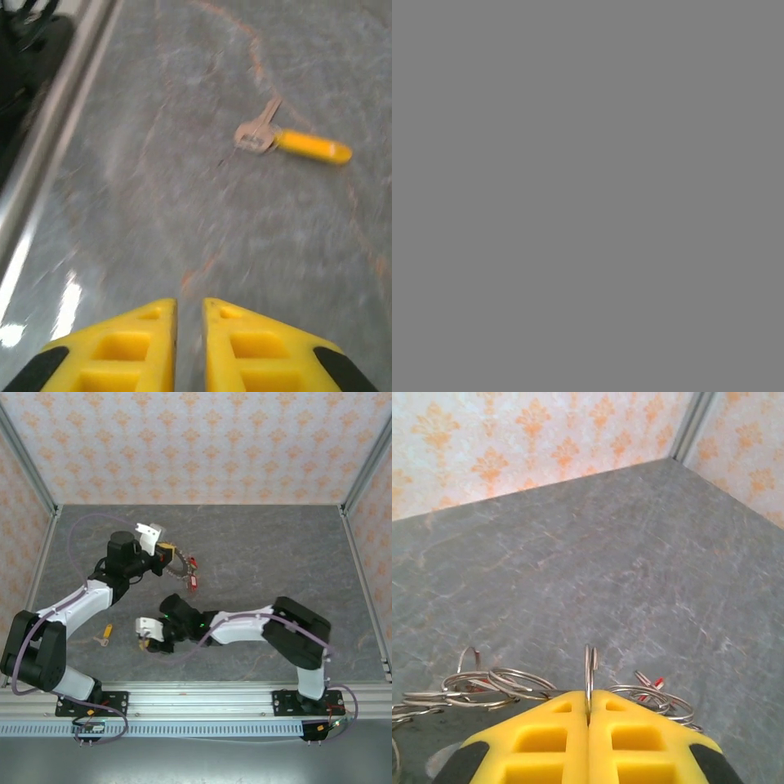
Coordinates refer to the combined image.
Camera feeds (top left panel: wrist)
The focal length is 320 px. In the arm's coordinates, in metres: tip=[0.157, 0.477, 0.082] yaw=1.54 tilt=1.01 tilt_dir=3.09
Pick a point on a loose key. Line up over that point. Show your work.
Loose key: at (293, 140)
Going straight down, the gripper lands at: (188, 341)
Offset right in the picture ~ 0.065 m
Offset up in the picture ~ 0.115 m
Picture right, in the arm's axes = (cos(yaw), sin(yaw)) = (cos(1.54), sin(1.54)) = (0.031, 1.000)
Picture up, in the arm's axes = (-sin(yaw), cos(yaw)) = (-1.000, 0.031)
Move = offset right * picture right + offset up * picture up = 0.065 * (0.031, 1.000) + 0.115 * (-1.000, 0.031) = (-0.113, 0.069) m
New position = tip + move = (0.157, 0.477) + (-0.113, 0.069) = (0.044, 0.546) m
Distance to move = sqrt((-0.113)**2 + 0.069**2) = 0.132 m
Lined up before the move (within 0.02 m)? 0.132 >= 0.02, so no
